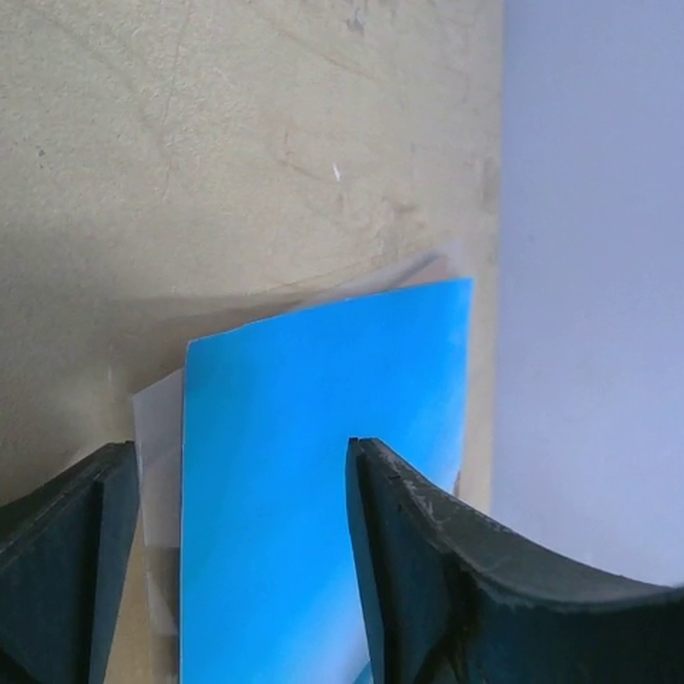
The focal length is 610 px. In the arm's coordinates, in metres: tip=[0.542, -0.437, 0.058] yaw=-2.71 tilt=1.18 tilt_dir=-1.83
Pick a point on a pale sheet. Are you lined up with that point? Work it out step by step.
Pale sheet: pixel (153, 429)
Going straight down, the gripper lands at: (137, 436)
Error right in the picture: about 0.007 m
Error up in the picture: about 0.001 m
Picture right, in the arm's axes = (cos(yaw), sin(yaw)) = (cos(-2.71), sin(-2.71)) = (-0.908, -0.418)
Picture up, in the arm's axes = (-sin(yaw), cos(yaw)) = (0.418, -0.908)
Move = error right * picture right + error up * picture up = 0.007 * (-0.908, -0.418) + 0.001 * (0.418, -0.908) = (-0.006, -0.004) m
New position = tip + move = (0.542, -0.437) + (-0.006, -0.004) = (0.536, -0.441) m
Length of the move = sqrt((-0.006)^2 + (-0.004)^2) = 0.007 m
Lined up (within 0.02 m)? 0.007 < 0.02, so yes
